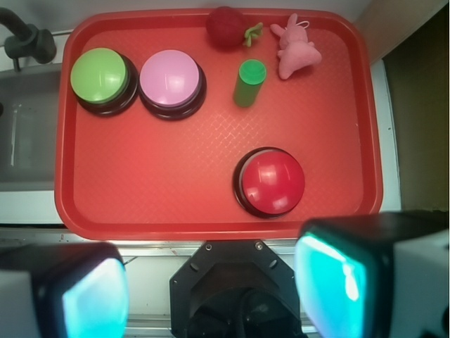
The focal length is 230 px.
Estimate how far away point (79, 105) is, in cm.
29.6
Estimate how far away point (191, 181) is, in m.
0.292
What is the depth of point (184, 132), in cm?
29.6
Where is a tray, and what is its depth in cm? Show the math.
Position in the image: (169, 205)
Edge pixels: (57, 126), (375, 122)
Apparent span = sqrt((375 - 57)^2 + (126 - 122)^2) = 318 px
Actual span ≈ 40.0 cm
Distance = focal length * actual span / apparent span = 230 * 40.0 / 318 = 28.9 cm
